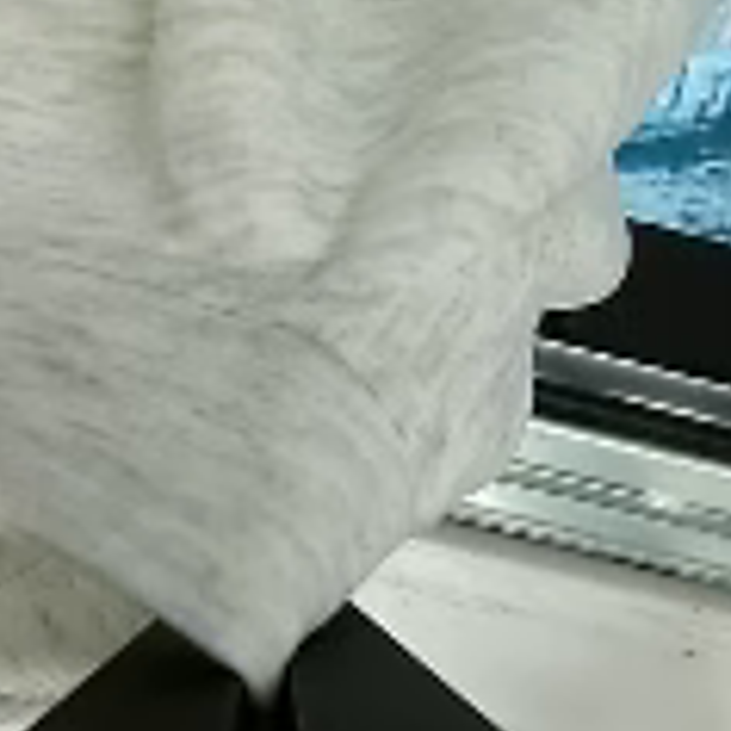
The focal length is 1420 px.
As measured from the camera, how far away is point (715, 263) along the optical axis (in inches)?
16.14

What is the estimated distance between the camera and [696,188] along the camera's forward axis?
401 mm

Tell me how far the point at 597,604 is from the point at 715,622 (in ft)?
0.122

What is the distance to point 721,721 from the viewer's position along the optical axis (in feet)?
1.521

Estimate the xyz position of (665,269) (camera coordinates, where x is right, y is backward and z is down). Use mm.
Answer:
(84, -410, -27)

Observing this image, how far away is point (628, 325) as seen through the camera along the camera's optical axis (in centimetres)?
41.7

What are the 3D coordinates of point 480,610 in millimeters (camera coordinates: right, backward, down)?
(36, -449, 77)

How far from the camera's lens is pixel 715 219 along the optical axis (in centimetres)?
40.4

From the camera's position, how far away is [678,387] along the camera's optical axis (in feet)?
1.389

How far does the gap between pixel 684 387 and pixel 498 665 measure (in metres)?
0.108

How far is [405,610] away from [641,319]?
11.7cm

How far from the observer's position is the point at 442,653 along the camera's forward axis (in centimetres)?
45.5

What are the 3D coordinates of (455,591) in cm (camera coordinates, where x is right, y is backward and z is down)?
(2.8, -44.7, 7.1)

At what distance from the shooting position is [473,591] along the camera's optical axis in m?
0.447

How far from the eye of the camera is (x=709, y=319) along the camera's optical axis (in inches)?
16.38
